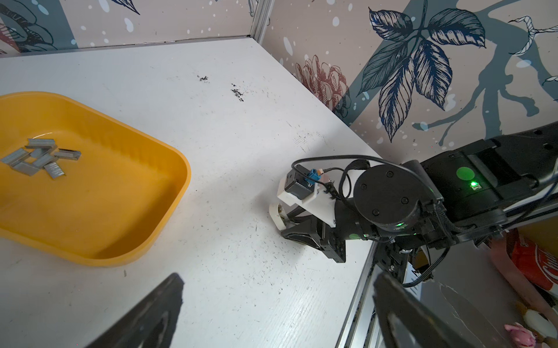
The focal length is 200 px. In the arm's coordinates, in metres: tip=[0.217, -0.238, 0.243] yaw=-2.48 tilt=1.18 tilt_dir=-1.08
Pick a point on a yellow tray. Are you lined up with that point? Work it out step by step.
Yellow tray: at (94, 216)
Spot straight below the gripper: (210, 320)
Offset right in the image ≈ -0.176 m
Offset up in the image ≈ 0.105 m
Image right, in the arm's axes = (cos(yaw), sin(yaw)) = (cos(-2.48), sin(-2.48)) = (-0.789, -0.614)
Image up, in the arm's axes = (-sin(yaw), cos(yaw)) = (0.614, -0.789)
Move = offset right × image right + offset up × image up = -0.176 × (-0.789, -0.614) + 0.105 × (0.614, -0.789) = (0.203, 0.025) m
New position = tip + move = (0.217, -0.238) + (0.203, 0.025) = (0.420, -0.213) m
Distance to move = √(0.203² + 0.025²) = 0.205 m
Lined up (within 0.02 m)? 0.205 ≥ 0.02, so no
